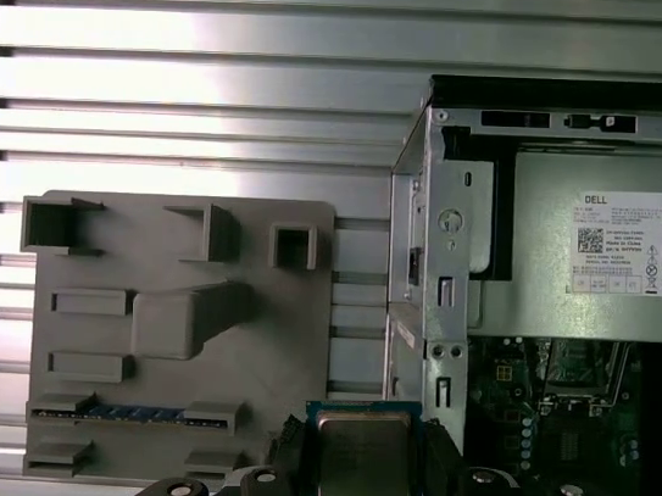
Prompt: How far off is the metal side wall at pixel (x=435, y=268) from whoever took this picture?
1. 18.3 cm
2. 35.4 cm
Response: 1. 18.3 cm

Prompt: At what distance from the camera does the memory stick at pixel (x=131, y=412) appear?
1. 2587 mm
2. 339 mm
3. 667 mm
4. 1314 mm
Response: 2. 339 mm

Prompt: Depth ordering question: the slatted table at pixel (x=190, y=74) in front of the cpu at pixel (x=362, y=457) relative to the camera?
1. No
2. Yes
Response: 1. No

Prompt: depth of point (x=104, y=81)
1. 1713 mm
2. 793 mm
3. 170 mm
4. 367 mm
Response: 4. 367 mm

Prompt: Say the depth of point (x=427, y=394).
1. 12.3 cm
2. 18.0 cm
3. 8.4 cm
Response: 2. 18.0 cm

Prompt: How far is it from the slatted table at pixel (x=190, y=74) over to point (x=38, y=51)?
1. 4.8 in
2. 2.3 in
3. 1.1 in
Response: 1. 4.8 in

